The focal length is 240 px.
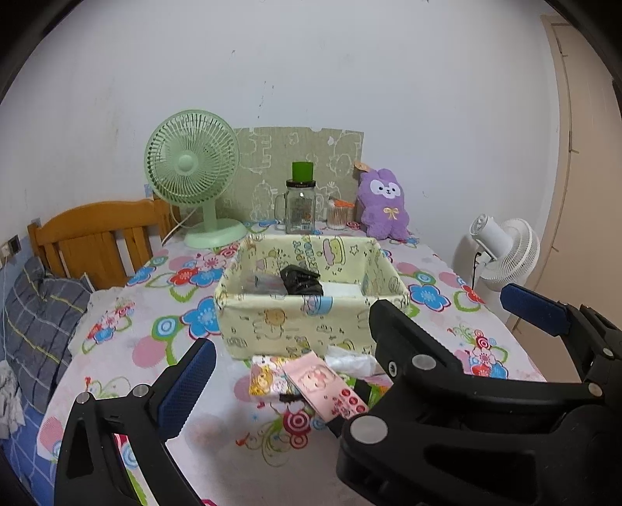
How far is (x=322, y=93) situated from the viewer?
20.71 inches

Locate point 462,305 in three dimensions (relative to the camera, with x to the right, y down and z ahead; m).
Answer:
(0.263, 0.060, 0.363)

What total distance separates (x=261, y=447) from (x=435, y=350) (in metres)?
0.192

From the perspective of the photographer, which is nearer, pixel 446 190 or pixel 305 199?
pixel 305 199

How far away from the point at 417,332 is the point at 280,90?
2.248ft

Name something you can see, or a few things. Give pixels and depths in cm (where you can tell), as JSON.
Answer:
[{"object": "green desk fan", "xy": [193, 171], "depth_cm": 39.7}, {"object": "pink packet", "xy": [327, 389], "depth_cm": 19.9}, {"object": "wooden headboard", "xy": [96, 230]}, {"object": "small swab jar", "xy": [337, 214], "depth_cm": 62.8}, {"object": "yellow cartoon packet", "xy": [266, 375], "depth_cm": 21.8}, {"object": "green lid", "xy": [303, 172], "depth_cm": 51.9}]

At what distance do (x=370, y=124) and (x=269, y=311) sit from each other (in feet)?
2.044

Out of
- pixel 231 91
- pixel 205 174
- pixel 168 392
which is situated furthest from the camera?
pixel 231 91

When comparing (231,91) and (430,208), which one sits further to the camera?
(430,208)

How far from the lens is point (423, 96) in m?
0.534

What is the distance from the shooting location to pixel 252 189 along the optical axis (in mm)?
647

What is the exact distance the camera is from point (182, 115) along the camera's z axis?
13.42 inches

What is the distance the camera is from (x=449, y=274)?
45.9 cm

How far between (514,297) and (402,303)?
0.113 meters

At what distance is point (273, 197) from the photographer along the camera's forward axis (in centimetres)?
66.7

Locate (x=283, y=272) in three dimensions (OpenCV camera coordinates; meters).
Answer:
(-0.042, 0.001, 0.327)

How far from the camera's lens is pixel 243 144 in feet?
1.898

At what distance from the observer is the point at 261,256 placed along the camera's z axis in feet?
1.131
